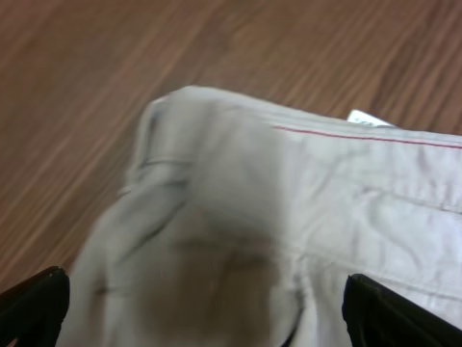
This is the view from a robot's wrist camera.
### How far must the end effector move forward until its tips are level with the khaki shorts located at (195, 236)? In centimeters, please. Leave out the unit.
4.9

